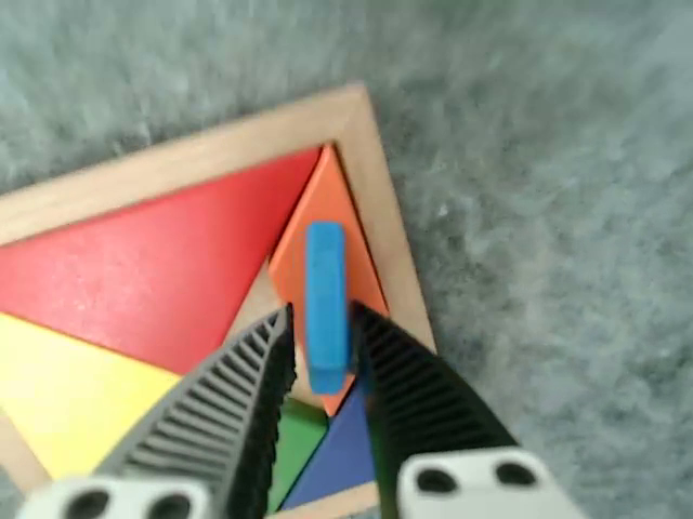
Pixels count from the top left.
Measured from the camera, the large red triangle at column 164, row 261 is 4.6 in away.
The orange triangle at column 326, row 189 lies at roughly 4.6 in from the camera.
The distance from the camera to the square wooden tray at column 387, row 216 is 4.8 in.
The orange triangle at column 326, row 189 lies at a distance from the square wooden tray at column 387, row 216 of about 0.7 in.
Of pixel column 157, row 15 and pixel column 351, row 494, the one nearer the lens is pixel column 157, row 15.
